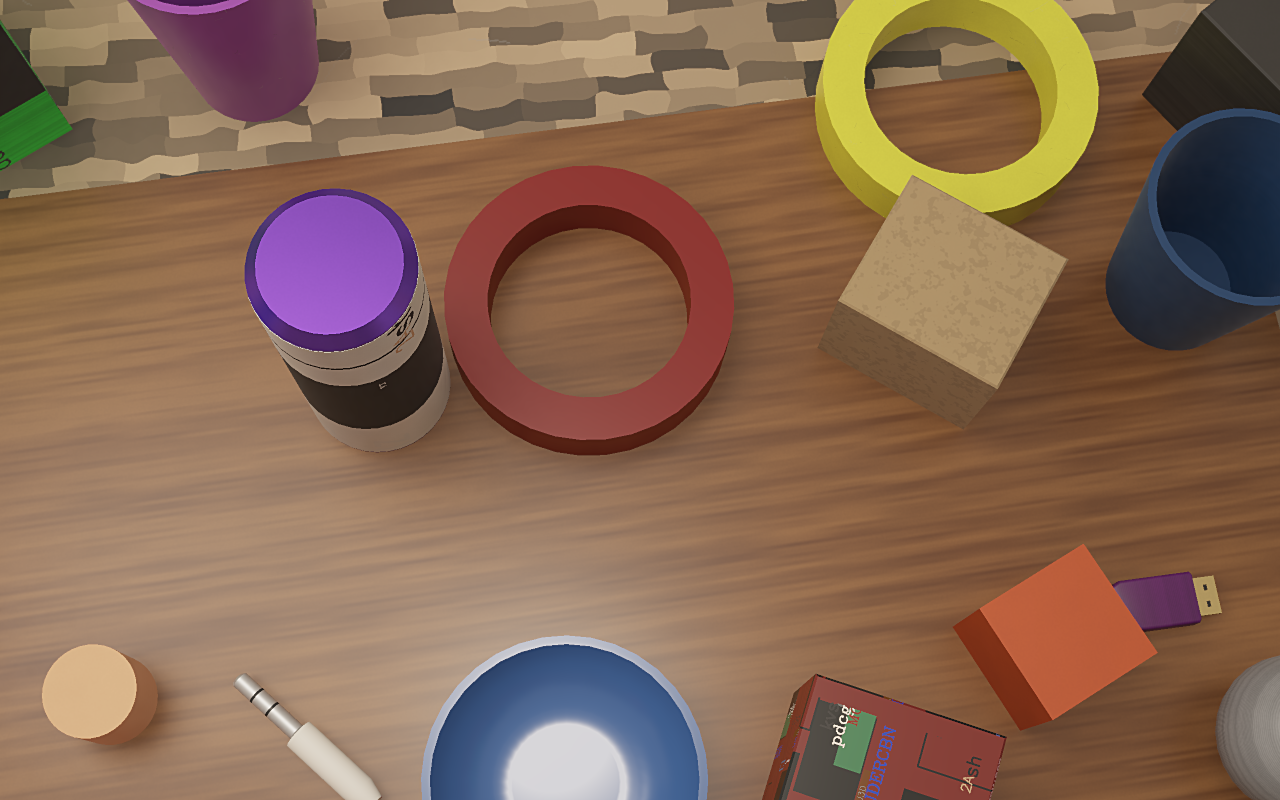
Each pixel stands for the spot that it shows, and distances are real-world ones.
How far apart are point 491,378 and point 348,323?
0.117 meters

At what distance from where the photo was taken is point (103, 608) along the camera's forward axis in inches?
24.06

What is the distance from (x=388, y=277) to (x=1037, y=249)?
0.781 ft

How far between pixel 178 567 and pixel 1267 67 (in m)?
0.438

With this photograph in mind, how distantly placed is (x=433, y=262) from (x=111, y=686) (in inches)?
7.80

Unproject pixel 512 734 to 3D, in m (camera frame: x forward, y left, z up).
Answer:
(0.599, 0.046, -0.120)

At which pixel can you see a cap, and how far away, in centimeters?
[99, 695], 57.3 centimeters

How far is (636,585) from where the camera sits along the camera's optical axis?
2.032 feet

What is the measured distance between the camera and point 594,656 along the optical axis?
593 mm

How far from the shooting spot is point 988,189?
2.103ft

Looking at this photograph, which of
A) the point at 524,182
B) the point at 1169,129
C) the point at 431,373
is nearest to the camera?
the point at 431,373

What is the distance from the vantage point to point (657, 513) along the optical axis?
62.7 centimetres

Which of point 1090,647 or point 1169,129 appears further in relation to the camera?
point 1169,129

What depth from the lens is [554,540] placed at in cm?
62.3

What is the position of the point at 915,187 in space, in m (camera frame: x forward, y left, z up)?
(0.605, -0.100, 0.077)

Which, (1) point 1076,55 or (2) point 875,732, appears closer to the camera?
(2) point 875,732

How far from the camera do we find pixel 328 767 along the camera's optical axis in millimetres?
587

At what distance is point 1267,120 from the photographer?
0.585 meters

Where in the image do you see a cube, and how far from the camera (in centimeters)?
(1054, 639), 57.4 centimeters
